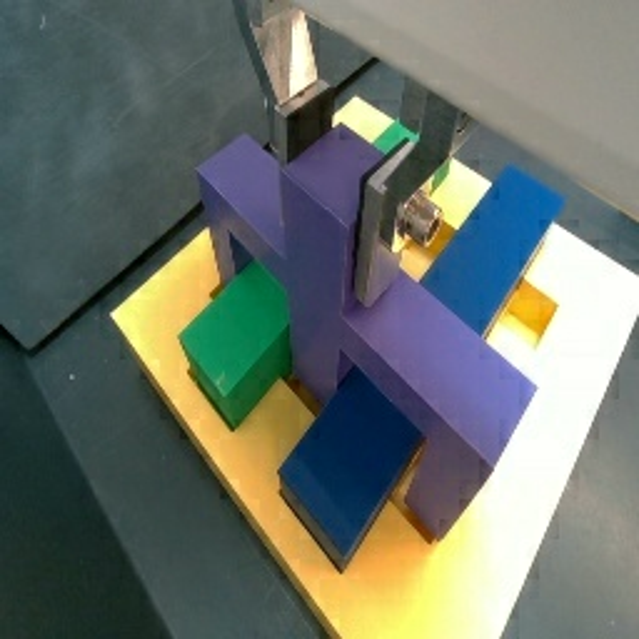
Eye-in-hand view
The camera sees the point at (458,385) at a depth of 133 mm.
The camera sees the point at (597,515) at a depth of 224 mm.
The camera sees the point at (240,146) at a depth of 194 mm.
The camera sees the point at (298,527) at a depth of 175 mm.
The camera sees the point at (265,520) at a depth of 178 mm.
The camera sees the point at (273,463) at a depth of 190 mm.
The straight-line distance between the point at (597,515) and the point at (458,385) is 162 mm.
